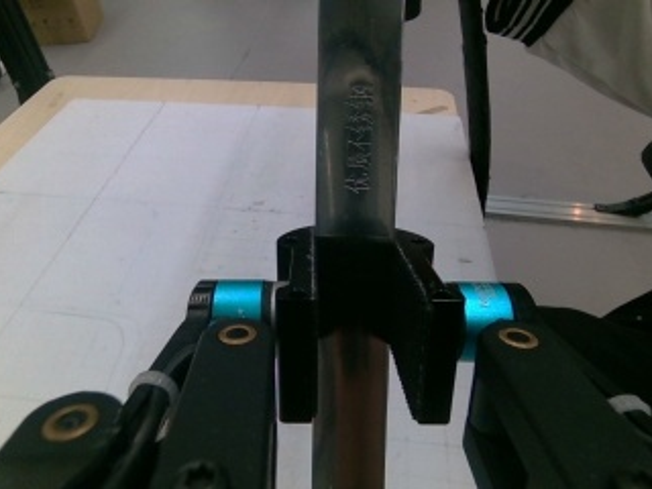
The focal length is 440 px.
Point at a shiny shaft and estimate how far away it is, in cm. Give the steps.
Position in the image: (359, 23)
Edge pixels: (319, 117), (399, 119)
Size in pixels = √((399 - 319)² + (119 - 117)²) = 80 px
Physical size ≈ 1.8 cm
Depth = focal length · physical size / size in pixels = 440 · 1.8 / 80 = 9.9 cm
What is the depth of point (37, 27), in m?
2.28
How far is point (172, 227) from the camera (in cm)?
40.9
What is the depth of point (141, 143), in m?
0.51
